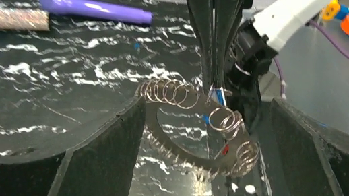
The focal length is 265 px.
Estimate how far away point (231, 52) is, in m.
0.512
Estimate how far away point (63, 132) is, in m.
0.430
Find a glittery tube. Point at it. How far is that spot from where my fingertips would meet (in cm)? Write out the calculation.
Where the fingertips would meet: pixel (207, 103), depth ≈ 14.9 cm
Glittery tube: pixel (23, 20), depth ≈ 52.0 cm
Ahead = object depth − fingertip depth = 52.0 − 14.9 = 37.1 cm
Right of the fingertips ≈ -37.0 cm
Down from the fingertips ≈ -11.8 cm
Straight-line distance = √(ahead² + right² + down²) = √(37.1² + (-37.0)² + (-11.8)²) = 53.7 cm
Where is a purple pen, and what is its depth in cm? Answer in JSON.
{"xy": [94, 8], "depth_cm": 58.2}
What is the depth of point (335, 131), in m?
0.094
